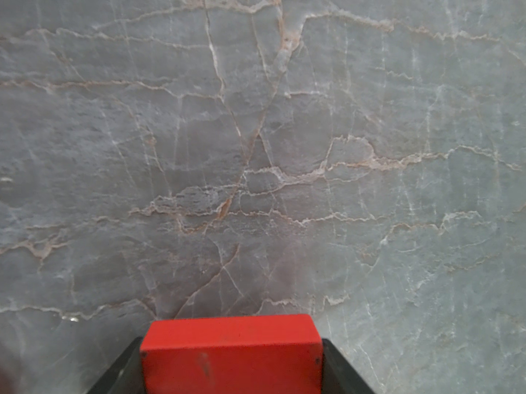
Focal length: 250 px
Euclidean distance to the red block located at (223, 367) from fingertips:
0.016 m
